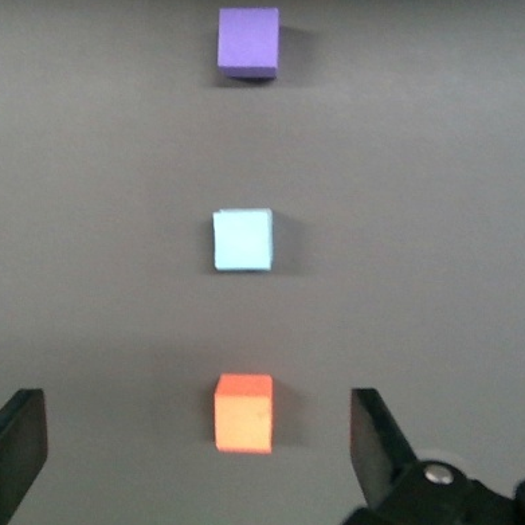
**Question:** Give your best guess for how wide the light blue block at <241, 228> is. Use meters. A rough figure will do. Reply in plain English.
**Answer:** The real-world width of the light blue block at <241, 228> is close to 0.06 m.

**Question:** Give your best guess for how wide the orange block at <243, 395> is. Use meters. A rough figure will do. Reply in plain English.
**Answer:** The real-world width of the orange block at <243, 395> is close to 0.06 m.

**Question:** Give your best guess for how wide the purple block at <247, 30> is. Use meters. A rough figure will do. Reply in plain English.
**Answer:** The real-world width of the purple block at <247, 30> is close to 0.06 m.

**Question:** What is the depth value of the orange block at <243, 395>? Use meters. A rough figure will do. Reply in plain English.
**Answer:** The distance from the camera to the orange block at <243, 395> is 0.58 m.

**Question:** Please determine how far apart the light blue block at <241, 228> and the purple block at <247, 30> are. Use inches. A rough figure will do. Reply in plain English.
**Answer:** The distance of the light blue block at <241, 228> from the purple block at <247, 30> is about 8 in.

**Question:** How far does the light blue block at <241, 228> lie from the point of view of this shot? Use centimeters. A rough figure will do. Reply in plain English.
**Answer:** The distance from the camera to the light blue block at <241, 228> is 57 cm.

